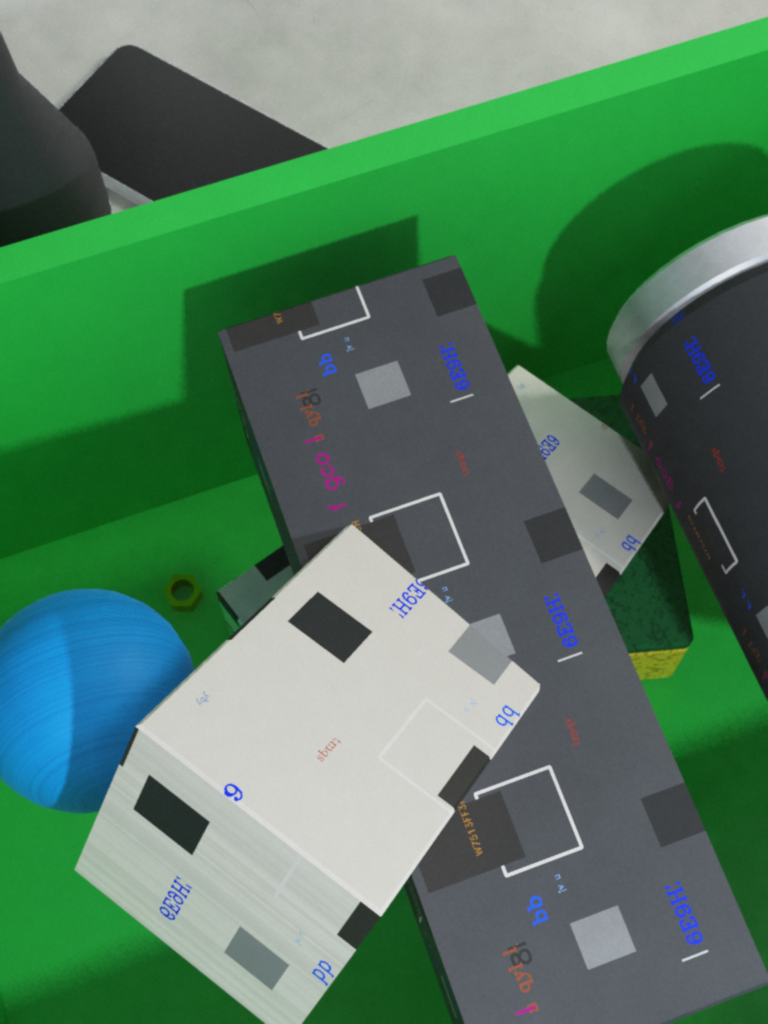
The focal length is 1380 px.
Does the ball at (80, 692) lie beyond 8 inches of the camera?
yes

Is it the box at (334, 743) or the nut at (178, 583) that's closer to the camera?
The box sits closer.

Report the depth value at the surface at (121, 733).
Around 13.6 inches.

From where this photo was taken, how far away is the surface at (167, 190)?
Around 23.6 inches.

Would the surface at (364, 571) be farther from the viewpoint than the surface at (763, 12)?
no

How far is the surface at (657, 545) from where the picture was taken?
Looks like 19.4 inches.

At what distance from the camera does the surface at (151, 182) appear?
I'd say 23.7 inches.

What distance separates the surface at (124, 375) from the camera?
Estimated at 17.9 inches.

